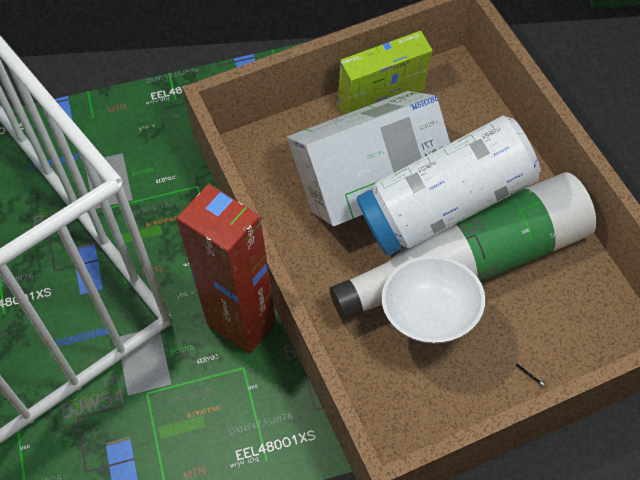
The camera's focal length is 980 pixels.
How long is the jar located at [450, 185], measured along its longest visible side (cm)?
14.1 centimeters.
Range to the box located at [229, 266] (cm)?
69.7 centimeters.
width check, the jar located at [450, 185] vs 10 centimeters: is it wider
No.
